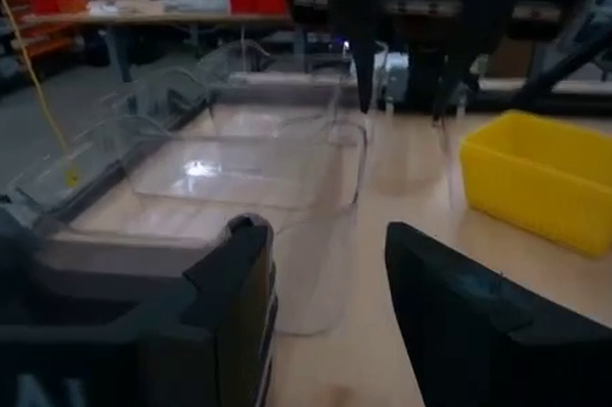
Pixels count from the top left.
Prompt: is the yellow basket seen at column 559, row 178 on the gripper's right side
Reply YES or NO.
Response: YES

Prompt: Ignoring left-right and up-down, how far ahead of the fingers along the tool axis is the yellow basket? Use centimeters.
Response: 24.9

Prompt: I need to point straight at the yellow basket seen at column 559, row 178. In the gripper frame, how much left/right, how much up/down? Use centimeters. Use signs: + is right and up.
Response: 21.0, -7.8

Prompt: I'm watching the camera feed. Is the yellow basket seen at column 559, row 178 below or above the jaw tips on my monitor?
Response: above

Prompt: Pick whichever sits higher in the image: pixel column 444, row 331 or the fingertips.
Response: the fingertips

